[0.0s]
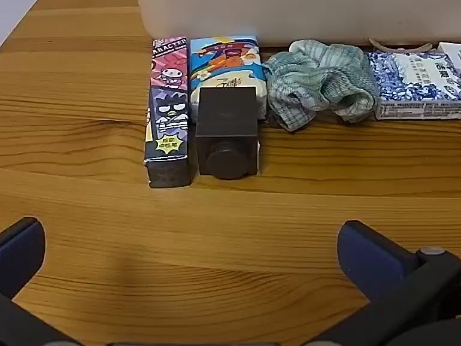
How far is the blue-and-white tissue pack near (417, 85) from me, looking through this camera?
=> around 10.2 inches
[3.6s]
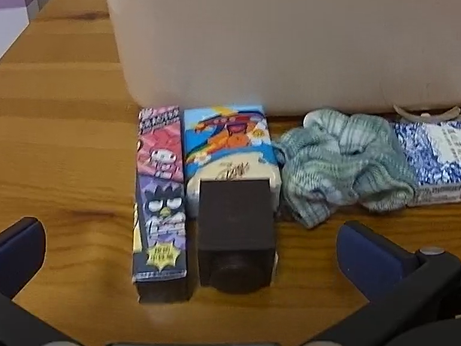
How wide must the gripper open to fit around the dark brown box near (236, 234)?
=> around 1.3 inches
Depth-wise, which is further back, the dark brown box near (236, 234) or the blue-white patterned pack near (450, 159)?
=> the blue-white patterned pack
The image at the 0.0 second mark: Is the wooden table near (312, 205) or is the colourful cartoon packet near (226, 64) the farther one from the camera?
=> the colourful cartoon packet
